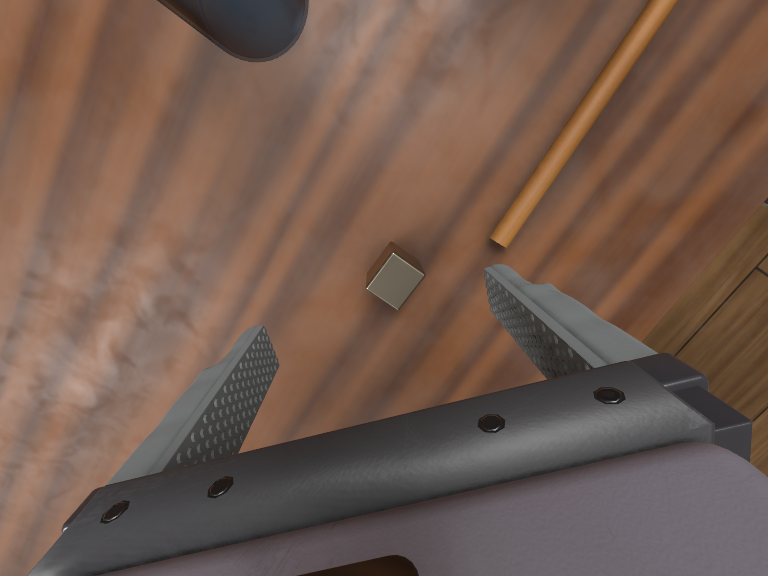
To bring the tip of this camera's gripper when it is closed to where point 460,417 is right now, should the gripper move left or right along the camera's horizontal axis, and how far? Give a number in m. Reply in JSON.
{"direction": "right", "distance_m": 0.017}

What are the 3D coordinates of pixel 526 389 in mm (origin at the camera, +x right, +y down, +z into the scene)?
(27, 19, 71)

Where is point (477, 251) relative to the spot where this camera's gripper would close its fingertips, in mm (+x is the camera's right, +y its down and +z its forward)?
(78, -44, 110)

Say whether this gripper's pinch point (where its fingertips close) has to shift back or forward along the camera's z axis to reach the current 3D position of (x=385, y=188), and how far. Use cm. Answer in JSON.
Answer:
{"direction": "forward", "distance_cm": 9.4}

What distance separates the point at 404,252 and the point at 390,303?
0.141 ft

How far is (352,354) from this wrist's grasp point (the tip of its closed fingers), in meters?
0.145

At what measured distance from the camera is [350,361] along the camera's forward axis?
1.063 feet

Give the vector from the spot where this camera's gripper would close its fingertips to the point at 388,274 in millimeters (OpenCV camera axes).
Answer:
(6, -25, 73)

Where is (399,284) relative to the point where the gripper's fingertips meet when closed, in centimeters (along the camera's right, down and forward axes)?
(1.4, -1.8, 7.6)

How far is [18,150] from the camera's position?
0.873 feet

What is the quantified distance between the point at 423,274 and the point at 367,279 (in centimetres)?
4.3

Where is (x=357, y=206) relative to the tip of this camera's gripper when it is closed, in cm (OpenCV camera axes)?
(-1.7, -7.7, 9.8)

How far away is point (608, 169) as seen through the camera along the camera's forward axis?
0.910ft

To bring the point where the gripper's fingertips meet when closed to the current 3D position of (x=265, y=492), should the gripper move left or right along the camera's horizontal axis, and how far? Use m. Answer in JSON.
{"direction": "left", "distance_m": 0.017}

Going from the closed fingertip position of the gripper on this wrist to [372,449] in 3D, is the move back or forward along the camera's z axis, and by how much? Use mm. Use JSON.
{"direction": "back", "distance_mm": 119}

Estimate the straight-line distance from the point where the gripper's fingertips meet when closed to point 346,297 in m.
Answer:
0.124

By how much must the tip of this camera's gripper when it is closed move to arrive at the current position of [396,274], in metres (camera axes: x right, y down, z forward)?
(0.012, -0.025, 0.073)

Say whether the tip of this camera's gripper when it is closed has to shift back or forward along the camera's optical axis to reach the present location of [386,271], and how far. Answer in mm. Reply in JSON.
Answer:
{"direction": "forward", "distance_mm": 73}

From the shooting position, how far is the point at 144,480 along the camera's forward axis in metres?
0.075

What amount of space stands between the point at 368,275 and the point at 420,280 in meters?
0.044
